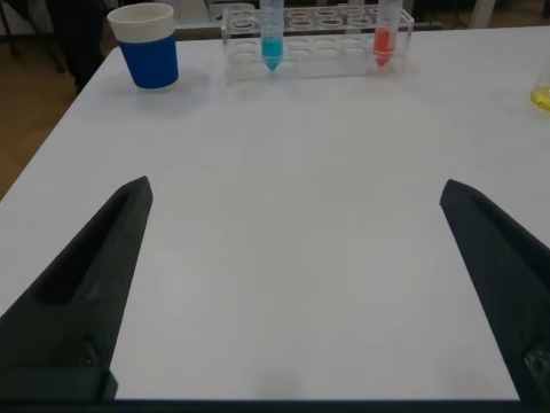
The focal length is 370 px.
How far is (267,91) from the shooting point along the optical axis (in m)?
0.478

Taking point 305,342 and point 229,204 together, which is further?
point 229,204

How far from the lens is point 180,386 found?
218mm

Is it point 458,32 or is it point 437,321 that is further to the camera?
point 458,32

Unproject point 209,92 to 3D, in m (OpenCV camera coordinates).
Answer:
(-0.086, -0.148, 0.478)

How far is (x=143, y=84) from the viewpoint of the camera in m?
0.476

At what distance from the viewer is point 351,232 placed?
0.991 feet

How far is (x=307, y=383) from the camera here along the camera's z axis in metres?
0.218

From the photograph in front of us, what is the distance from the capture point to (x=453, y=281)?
26.7 cm

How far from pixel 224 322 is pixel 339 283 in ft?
0.282

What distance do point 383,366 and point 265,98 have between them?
344 mm

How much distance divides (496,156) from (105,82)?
49.1cm

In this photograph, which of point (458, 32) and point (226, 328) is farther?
point (458, 32)

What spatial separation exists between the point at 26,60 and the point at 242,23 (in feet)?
8.450

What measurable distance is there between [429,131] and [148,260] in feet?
1.042

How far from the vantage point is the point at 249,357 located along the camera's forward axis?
0.754ft

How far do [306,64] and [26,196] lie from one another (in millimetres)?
379

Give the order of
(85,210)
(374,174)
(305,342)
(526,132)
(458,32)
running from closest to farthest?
(305,342), (85,210), (374,174), (526,132), (458,32)

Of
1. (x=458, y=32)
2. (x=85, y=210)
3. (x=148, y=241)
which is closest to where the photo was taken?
(x=148, y=241)

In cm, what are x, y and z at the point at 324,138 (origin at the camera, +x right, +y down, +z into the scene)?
(5.4, -7.3, 40.0)

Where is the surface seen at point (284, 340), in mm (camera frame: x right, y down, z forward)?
(6, 86, 238)

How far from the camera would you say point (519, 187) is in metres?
0.338

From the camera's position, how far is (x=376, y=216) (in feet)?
1.033
